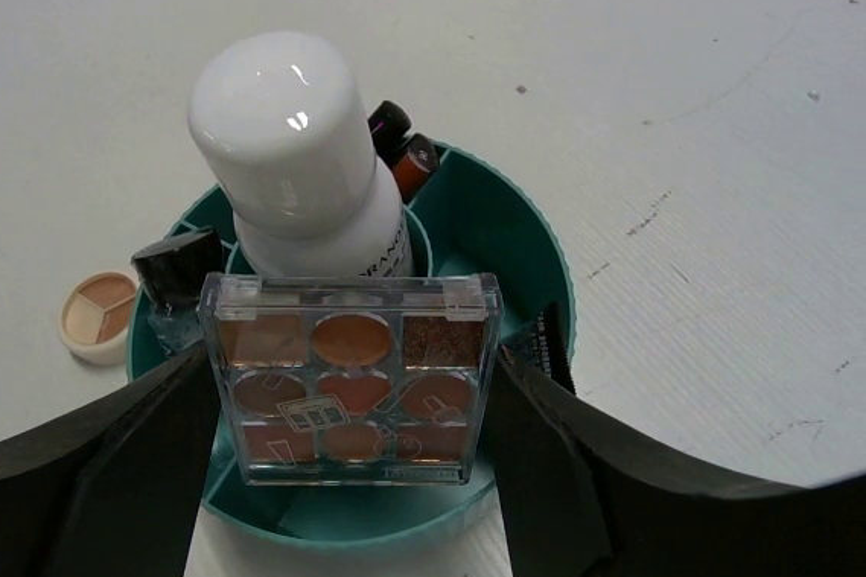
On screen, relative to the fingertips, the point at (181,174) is higher.
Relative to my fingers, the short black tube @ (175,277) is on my left.
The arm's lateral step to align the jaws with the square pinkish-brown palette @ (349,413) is 1 mm to the left.
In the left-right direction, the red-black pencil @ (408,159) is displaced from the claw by 16 mm to the right.
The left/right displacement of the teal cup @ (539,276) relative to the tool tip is 65 mm to the right.
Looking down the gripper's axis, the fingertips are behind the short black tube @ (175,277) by 45 mm.
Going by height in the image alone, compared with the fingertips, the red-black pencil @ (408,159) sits higher.
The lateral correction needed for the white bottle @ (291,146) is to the left.
